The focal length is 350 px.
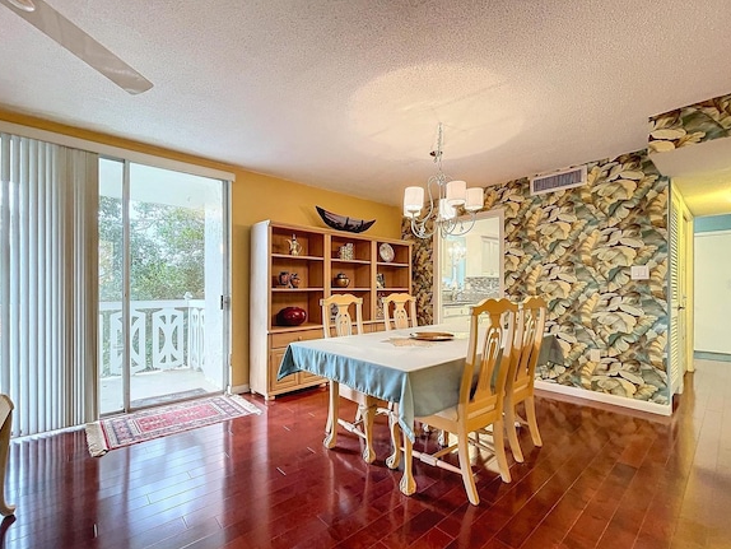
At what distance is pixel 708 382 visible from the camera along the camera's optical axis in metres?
4.06

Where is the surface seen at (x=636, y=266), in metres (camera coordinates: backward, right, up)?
(-3.31, 2.58, 0.07)

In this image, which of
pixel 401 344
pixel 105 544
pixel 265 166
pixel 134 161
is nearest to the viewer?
pixel 105 544

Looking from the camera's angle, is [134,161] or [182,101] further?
[134,161]

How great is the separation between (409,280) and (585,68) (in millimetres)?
3545

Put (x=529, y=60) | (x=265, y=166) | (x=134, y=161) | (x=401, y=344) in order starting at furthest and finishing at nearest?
(x=265, y=166) > (x=134, y=161) > (x=401, y=344) > (x=529, y=60)

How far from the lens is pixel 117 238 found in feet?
10.3

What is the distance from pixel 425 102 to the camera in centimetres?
234

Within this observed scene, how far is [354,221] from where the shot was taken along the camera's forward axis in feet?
14.9

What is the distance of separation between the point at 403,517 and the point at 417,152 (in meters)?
2.84

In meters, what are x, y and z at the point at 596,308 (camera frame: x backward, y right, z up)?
(-3.55, 2.37, -0.36)

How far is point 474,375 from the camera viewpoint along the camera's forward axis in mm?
2028

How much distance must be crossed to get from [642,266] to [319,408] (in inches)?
132

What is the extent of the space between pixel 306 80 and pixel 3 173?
2341mm

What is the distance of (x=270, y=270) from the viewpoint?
3.69 m

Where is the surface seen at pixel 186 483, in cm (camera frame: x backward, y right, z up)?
(-202, -105, -123)

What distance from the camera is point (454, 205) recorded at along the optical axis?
8.71 ft

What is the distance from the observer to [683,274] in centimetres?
396

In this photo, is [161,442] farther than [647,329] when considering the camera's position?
No

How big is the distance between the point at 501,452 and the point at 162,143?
143 inches

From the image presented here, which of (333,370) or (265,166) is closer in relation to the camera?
(333,370)

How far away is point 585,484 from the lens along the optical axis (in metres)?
1.98

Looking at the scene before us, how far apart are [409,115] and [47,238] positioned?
291 cm
